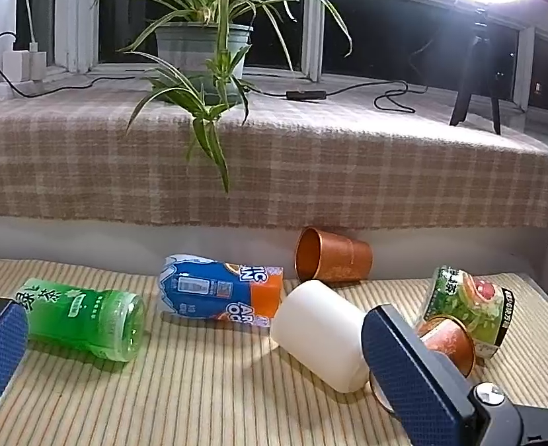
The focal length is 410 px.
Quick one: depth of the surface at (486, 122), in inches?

about 27.2 in

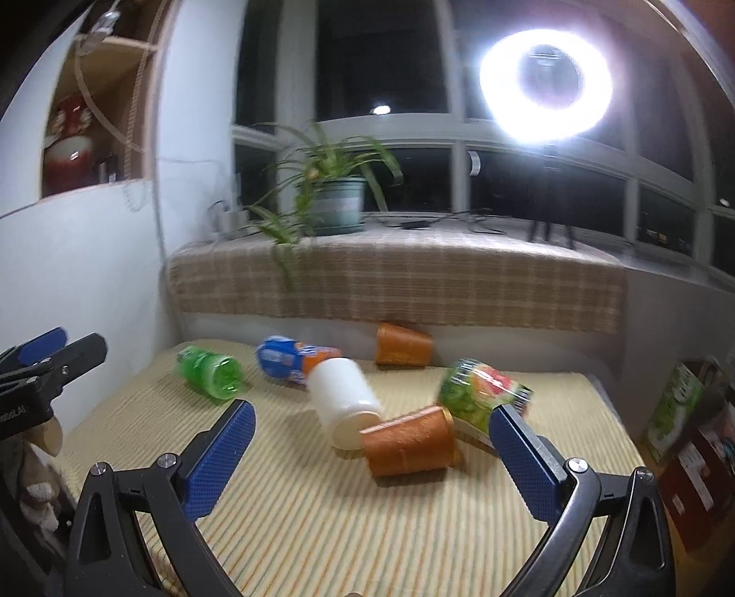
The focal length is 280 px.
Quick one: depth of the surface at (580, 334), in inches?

about 15.8 in

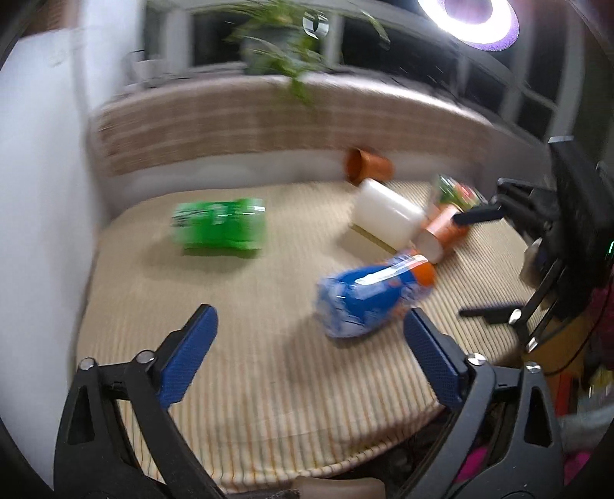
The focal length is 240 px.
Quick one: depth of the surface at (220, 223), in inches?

about 10.5 in

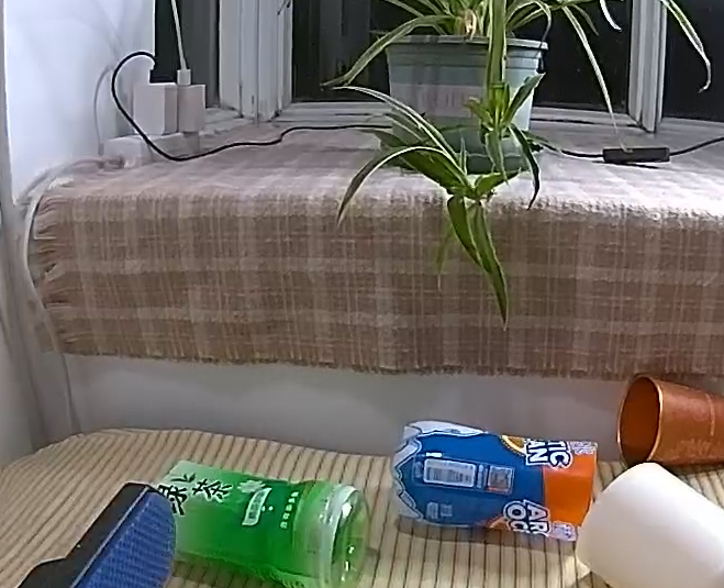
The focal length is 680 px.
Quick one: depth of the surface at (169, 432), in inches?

about 20.8 in

